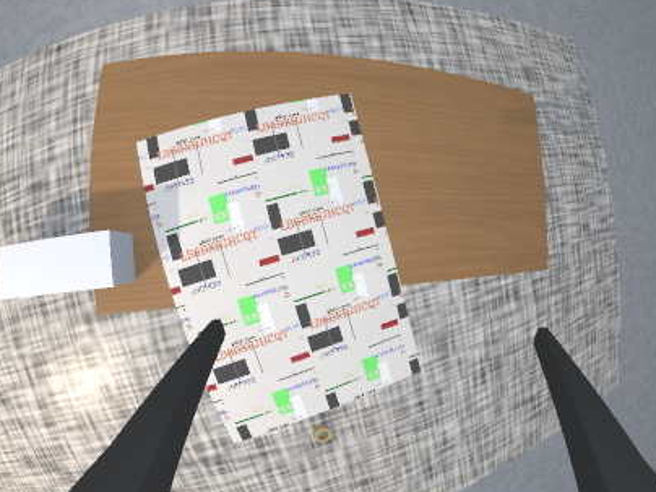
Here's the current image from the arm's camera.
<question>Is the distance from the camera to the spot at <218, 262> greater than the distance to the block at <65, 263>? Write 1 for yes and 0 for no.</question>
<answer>1</answer>
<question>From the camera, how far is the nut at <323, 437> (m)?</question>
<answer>Estimated at 0.320 m.</answer>
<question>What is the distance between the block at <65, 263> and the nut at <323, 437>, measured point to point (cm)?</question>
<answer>~28.3 cm</answer>
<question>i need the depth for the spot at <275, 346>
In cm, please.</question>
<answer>I'd say 31.6 cm.</answer>
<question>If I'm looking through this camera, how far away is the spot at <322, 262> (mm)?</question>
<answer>I'd say 327 mm.</answer>
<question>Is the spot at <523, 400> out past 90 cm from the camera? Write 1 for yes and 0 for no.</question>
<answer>0</answer>
